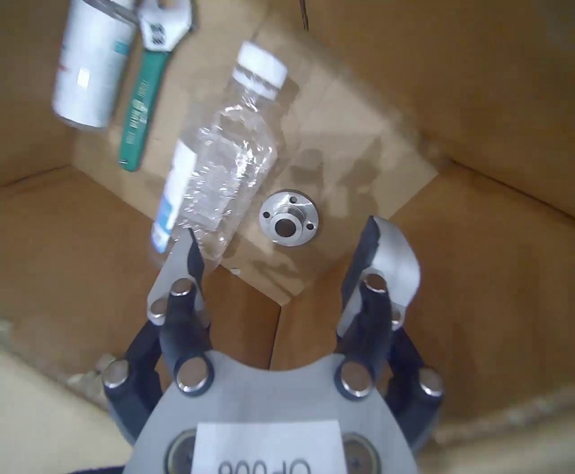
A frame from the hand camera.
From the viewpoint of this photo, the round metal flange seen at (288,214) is 19.1 cm away.
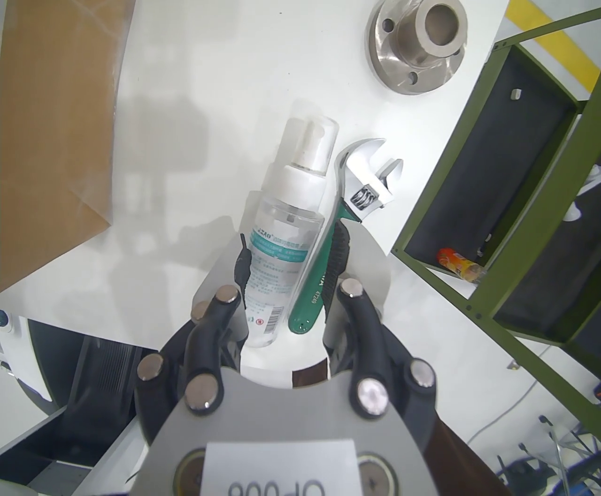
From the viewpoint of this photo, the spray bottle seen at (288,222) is 11.5 cm away.
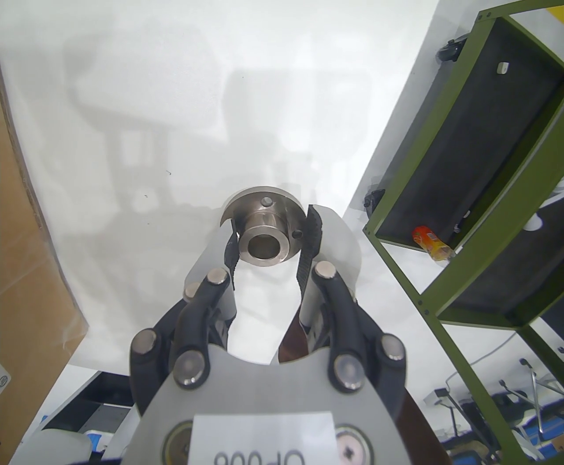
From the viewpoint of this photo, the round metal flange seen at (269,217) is 11.4 cm away.
